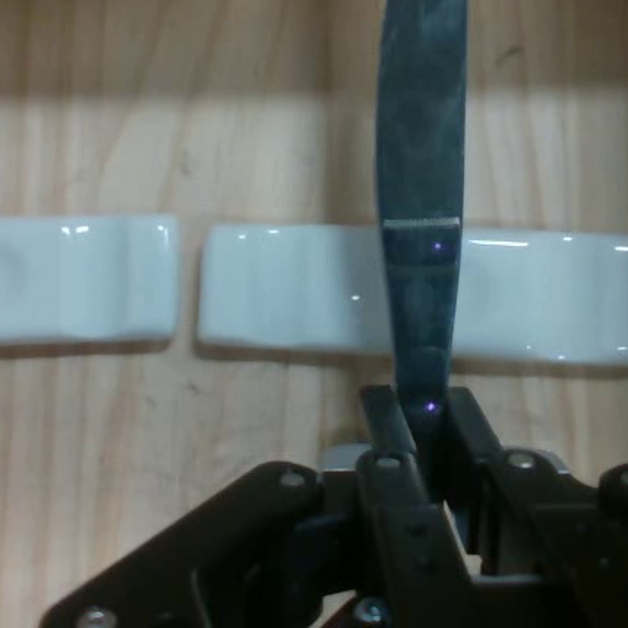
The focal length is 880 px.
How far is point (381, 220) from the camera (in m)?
0.180
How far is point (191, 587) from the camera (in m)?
0.104
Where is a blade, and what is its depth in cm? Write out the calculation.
Position in the image: (423, 46)
Edge pixels: (376, 174), (463, 177)
Size in pixels = sqrt((463 - 376)^2 + (177 - 174)^2) = 87 px
Physical size ≈ 1.7 cm
Depth = focal length * physical size / size in pixels = 880 * 1.7 / 87 = 17.2 cm
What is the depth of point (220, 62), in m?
0.254
